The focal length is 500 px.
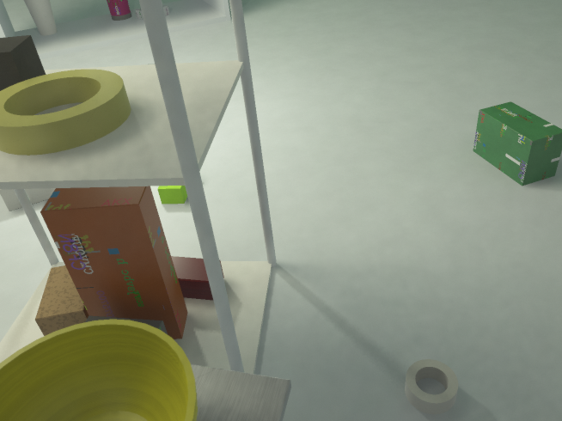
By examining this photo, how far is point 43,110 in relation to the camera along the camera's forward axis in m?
0.453

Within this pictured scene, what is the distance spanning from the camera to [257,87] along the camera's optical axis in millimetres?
1179

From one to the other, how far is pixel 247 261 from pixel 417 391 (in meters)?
0.285

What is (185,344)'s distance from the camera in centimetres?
57.6

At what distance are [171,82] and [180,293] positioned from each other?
13.66 inches

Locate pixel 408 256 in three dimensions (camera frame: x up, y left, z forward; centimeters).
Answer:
(-6.1, -17.1, 66.7)

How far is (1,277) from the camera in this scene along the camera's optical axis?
711mm

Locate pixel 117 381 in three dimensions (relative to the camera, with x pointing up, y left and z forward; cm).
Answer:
(-8.2, 7.9, 24.3)

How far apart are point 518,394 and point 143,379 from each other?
0.406 m

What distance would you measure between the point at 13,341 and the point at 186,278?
21.6 centimetres

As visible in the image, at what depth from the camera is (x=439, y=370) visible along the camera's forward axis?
0.504 metres

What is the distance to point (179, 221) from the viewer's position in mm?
780

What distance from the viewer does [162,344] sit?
0.226 metres

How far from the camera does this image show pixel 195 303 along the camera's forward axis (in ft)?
2.056

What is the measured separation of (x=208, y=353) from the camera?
0.563 m

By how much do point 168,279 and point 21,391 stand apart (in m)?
0.319

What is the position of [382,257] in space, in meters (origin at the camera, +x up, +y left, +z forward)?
(-0.063, -0.137, 0.671)
